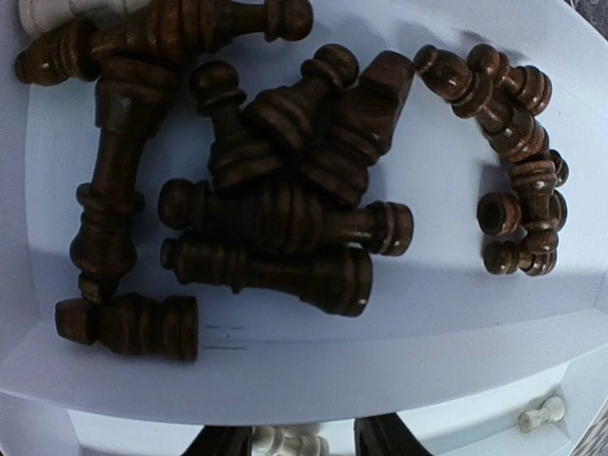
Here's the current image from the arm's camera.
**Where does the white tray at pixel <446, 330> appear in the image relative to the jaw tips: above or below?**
above

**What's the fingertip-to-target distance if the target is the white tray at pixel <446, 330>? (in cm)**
5.6 centimeters

